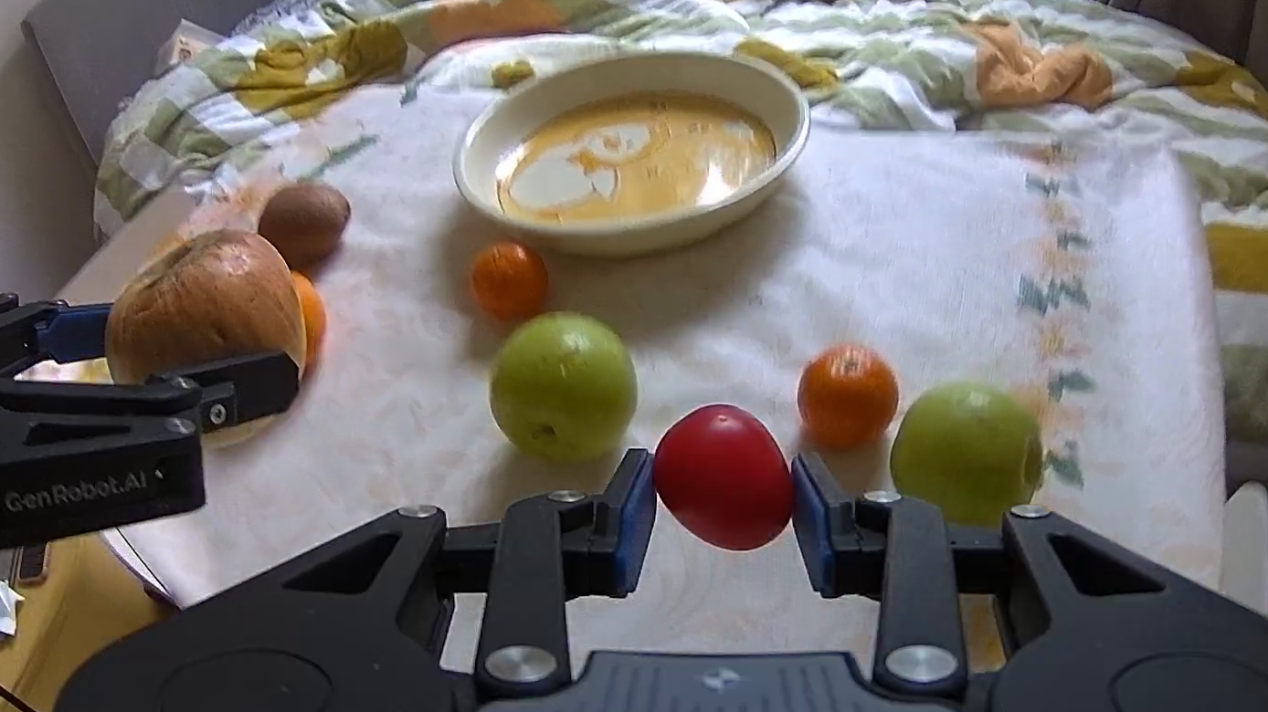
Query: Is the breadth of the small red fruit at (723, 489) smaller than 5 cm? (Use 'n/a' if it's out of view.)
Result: yes
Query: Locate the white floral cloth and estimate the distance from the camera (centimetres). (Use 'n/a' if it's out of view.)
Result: (938, 256), 31.6 cm
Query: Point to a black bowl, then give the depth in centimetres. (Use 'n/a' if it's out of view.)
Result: n/a
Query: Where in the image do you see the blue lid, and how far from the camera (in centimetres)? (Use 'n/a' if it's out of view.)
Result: n/a
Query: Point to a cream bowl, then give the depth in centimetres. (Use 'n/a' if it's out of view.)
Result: (792, 147), 33.0 cm
